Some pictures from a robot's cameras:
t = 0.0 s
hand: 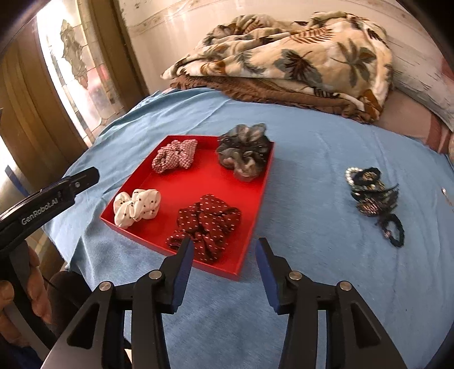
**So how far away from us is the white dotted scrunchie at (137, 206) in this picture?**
The white dotted scrunchie at (137, 206) sits about 0.22m away.

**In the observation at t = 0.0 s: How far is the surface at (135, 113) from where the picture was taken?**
Maybe 0.61m.

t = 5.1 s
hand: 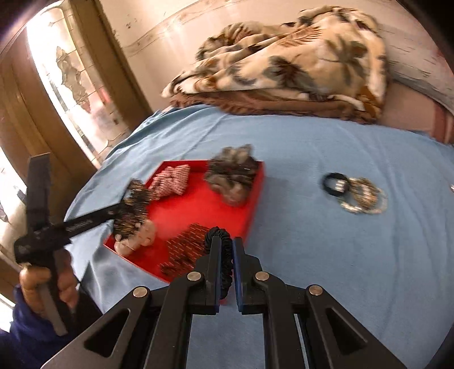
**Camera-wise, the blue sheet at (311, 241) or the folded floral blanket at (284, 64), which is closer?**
The blue sheet is closer.

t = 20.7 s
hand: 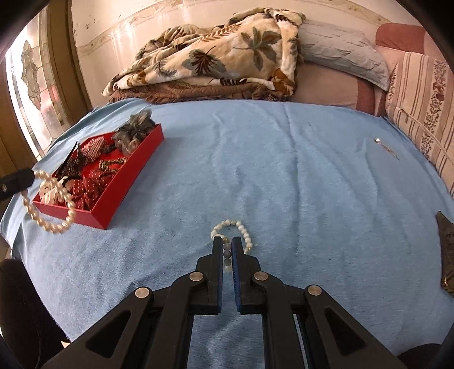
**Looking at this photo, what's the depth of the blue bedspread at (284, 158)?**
0.26m.

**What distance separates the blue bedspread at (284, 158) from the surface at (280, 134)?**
It's about 0.09m.

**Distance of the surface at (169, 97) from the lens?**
Maybe 0.56m.

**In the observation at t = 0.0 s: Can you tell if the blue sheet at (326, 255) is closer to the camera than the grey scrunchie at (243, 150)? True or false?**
true

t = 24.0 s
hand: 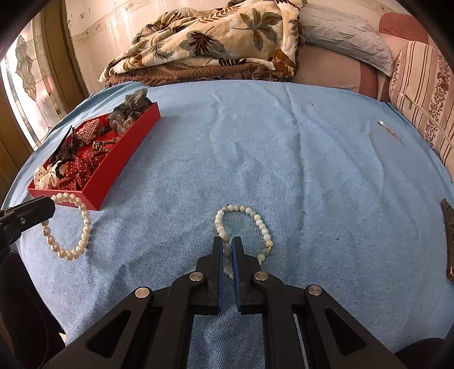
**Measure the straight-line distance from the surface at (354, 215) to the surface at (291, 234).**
Just about 0.08m.

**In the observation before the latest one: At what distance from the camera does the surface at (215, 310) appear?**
About 0.06m from the camera.

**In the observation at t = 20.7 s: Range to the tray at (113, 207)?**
Close to 0.20m.

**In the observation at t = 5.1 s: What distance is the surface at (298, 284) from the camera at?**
It's 0.18m away.

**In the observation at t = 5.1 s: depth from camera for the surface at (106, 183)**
0.50m.

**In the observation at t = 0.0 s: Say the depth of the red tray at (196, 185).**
The red tray at (196, 185) sits about 0.30m away.

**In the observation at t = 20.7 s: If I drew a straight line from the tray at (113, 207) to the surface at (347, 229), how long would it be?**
Straight line: 0.30m.

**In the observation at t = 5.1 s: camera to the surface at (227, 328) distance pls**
It's 0.16m away.

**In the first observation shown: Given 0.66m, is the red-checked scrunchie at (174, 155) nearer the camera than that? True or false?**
true

